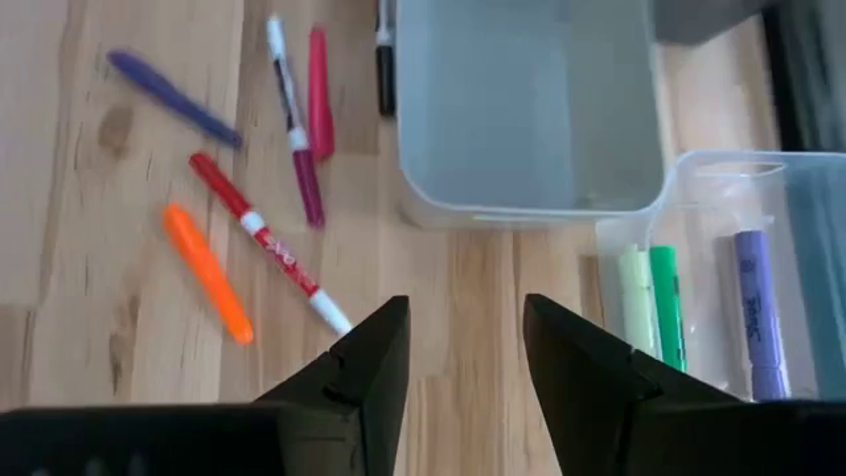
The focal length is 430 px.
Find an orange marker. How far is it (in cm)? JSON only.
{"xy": [187, 237], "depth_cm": 23.4}
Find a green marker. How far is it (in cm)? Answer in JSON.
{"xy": [662, 253], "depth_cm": 27.8}
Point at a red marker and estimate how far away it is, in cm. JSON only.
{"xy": [206, 169], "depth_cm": 24.3}
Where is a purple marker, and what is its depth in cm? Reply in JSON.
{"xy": [750, 239], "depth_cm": 29.7}
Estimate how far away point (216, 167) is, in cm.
24.6
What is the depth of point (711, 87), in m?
0.335
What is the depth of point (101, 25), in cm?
25.3
